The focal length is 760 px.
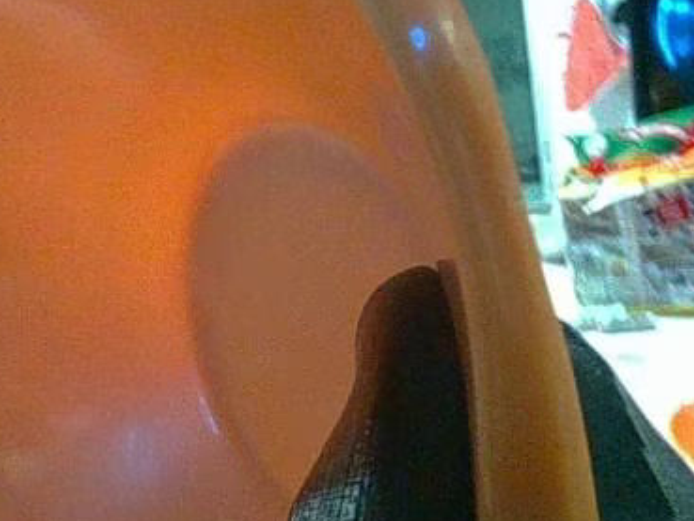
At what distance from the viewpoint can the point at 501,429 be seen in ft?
0.192

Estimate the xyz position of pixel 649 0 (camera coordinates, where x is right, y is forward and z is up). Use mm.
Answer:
(335, 820, 286)

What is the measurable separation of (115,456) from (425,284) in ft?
0.418

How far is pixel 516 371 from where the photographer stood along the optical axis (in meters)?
0.058

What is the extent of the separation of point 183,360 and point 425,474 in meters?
0.126

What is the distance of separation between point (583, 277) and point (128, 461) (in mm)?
588

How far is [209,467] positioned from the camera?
0.177 m

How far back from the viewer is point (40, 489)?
0.190m

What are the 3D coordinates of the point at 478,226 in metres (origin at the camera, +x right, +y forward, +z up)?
(0.011, 0.060, 0.003)

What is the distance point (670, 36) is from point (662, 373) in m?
0.446

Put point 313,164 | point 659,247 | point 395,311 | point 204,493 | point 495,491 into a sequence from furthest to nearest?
point 659,247
point 204,493
point 313,164
point 395,311
point 495,491

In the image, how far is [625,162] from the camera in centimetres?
71.6

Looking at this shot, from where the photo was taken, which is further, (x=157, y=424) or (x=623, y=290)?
(x=623, y=290)

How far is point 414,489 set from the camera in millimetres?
61

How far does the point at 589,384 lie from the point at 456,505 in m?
0.019

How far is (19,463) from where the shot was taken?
0.192 m

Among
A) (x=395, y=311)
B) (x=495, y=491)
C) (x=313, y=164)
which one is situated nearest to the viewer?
(x=495, y=491)

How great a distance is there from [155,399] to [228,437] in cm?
2.1

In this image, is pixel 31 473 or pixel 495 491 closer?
pixel 495 491

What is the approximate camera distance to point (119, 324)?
0.182 metres

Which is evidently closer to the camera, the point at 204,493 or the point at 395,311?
the point at 395,311

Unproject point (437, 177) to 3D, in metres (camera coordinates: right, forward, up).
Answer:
(0.007, 0.062, 0.007)

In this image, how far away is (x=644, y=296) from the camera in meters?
0.665
